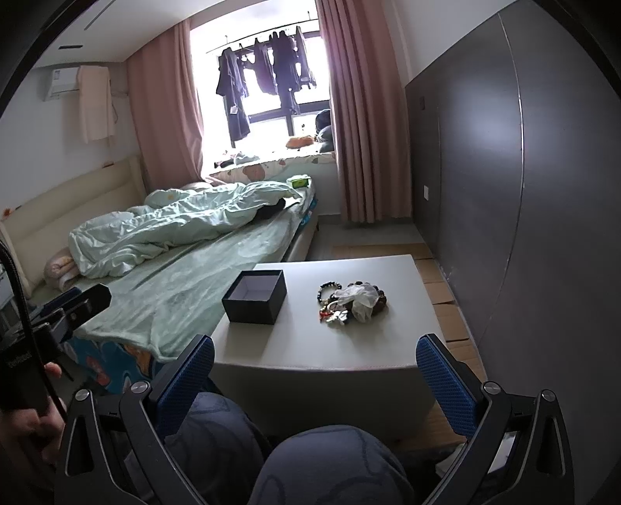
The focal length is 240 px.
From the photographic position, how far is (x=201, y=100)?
183.3 cm

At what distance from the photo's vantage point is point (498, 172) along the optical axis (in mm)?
569

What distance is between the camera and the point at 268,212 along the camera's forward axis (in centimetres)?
110.2

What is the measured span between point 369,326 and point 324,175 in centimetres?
174.1

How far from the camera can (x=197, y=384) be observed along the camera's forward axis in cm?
8.2

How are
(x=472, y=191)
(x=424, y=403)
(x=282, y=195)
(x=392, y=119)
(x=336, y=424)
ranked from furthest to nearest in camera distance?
(x=392, y=119), (x=282, y=195), (x=472, y=191), (x=336, y=424), (x=424, y=403)

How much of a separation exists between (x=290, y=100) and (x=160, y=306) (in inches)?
90.09

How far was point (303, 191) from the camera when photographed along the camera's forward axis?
1558 millimetres

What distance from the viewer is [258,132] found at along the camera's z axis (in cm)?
272.2

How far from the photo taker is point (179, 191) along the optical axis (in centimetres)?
152.1

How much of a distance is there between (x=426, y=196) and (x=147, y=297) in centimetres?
161.6

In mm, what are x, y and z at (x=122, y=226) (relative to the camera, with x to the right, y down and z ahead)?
(-1144, -181, 1124)

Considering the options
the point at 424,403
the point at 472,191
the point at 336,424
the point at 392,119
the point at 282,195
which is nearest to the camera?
the point at 424,403

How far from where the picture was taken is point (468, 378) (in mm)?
63

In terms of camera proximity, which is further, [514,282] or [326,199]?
[326,199]

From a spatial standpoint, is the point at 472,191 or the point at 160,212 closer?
the point at 472,191

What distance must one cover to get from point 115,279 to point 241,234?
23.76 inches

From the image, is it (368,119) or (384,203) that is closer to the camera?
(368,119)

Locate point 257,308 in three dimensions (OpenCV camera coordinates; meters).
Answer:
(-0.100, 0.104, 0.435)

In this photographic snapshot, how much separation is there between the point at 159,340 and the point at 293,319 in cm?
30.5

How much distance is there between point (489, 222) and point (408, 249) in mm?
870

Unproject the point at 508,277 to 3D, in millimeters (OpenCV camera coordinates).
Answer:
(619, 67, 560)

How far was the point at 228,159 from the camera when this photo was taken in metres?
2.442
